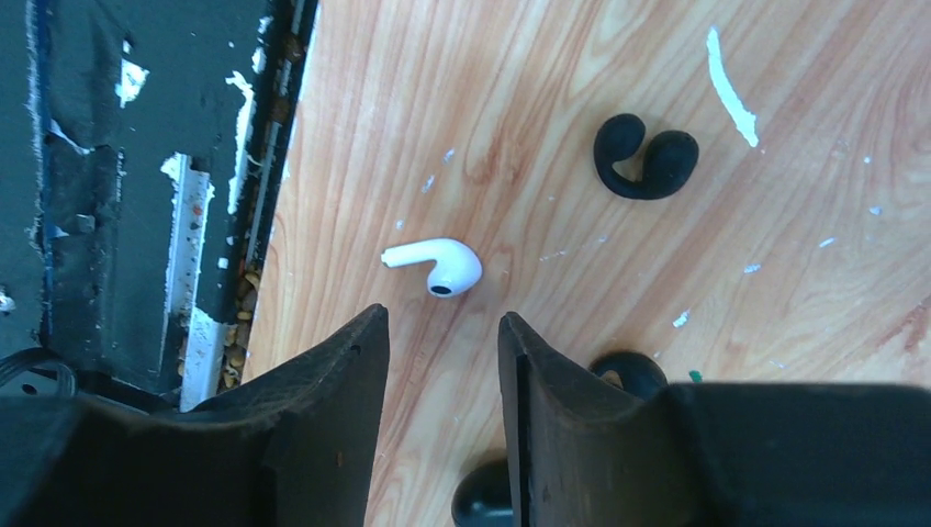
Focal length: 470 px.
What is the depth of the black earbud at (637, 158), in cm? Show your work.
Actual span ≈ 2.6 cm
Edge pixels: (594, 144), (690, 176)
Span in the image = √((690 - 594)² + (176 - 144)²) = 101 px
Depth = focal length × actual span / span in the image = 470 × 2.6 / 101 = 12.1 cm
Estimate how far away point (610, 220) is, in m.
0.142
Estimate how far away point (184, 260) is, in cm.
16.6
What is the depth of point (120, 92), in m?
0.141
